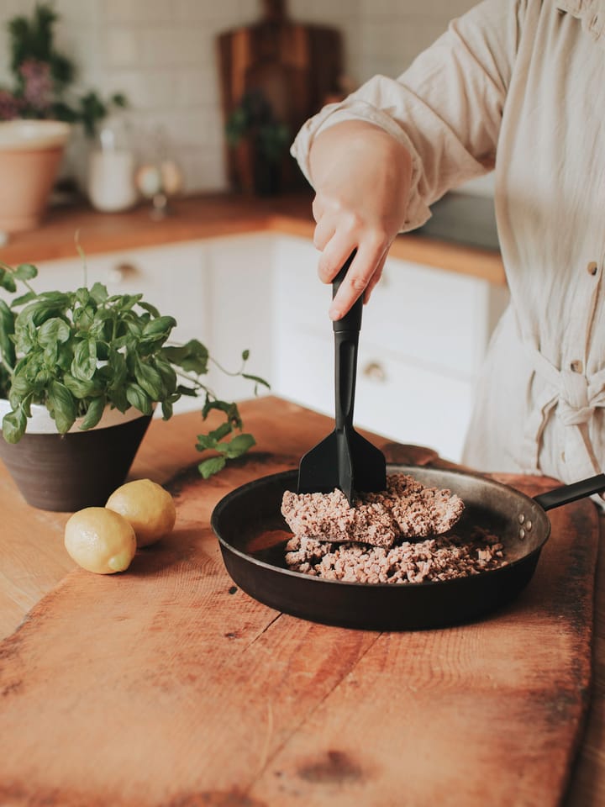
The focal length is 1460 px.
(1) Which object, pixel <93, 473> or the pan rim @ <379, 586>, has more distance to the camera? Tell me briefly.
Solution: Pixel <93, 473> is farther.
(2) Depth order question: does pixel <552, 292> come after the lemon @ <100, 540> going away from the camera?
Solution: Yes
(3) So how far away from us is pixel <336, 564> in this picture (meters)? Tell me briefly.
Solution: It's roughly 1.25 meters from the lens.
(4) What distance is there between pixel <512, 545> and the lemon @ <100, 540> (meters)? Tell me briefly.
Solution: roughly 0.37 meters
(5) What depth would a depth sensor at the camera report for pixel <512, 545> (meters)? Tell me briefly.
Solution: Pixel <512, 545> sits about 1.31 meters away.
